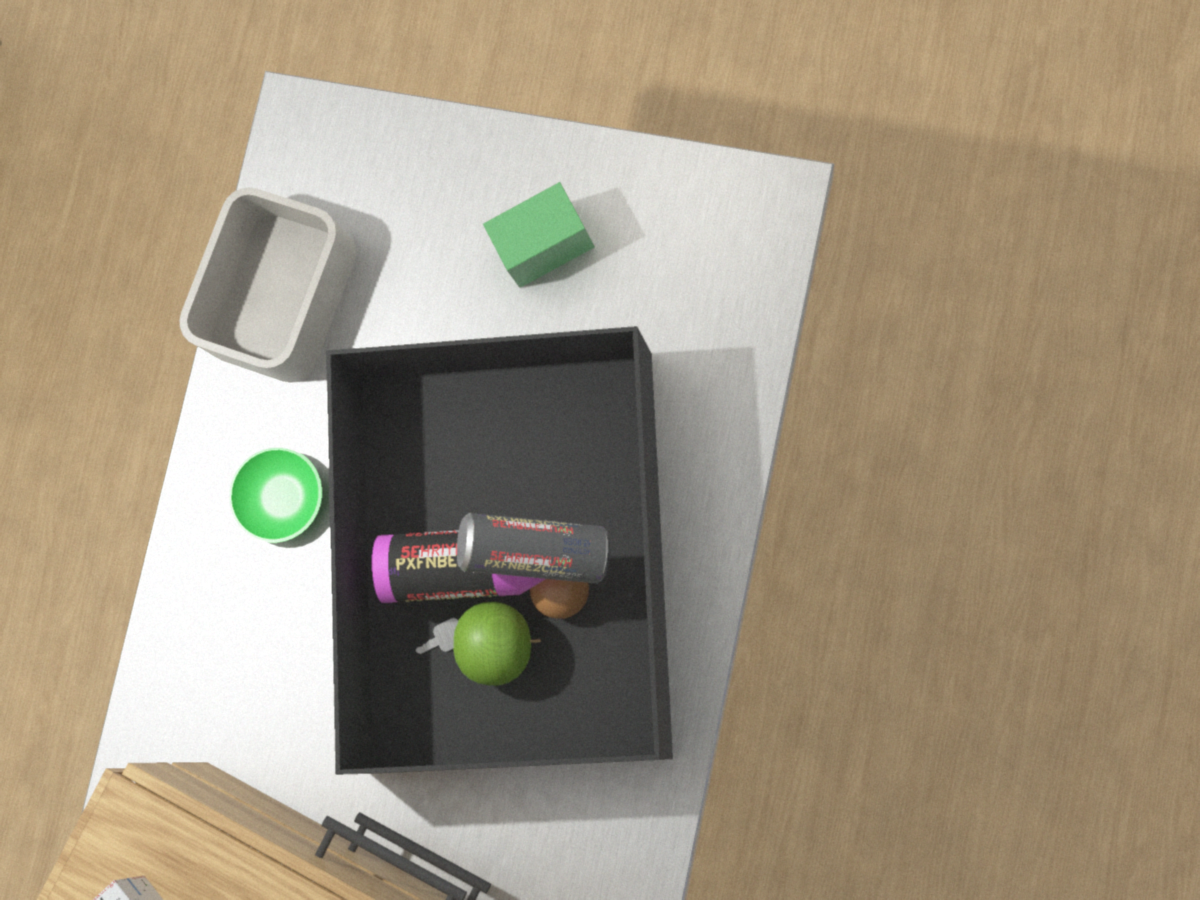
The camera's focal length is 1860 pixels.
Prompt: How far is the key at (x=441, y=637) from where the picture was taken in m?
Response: 1.84

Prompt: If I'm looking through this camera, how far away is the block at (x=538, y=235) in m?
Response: 1.82

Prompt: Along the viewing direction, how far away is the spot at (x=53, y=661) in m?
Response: 2.81

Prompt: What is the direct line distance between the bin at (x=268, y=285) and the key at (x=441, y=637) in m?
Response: 0.41

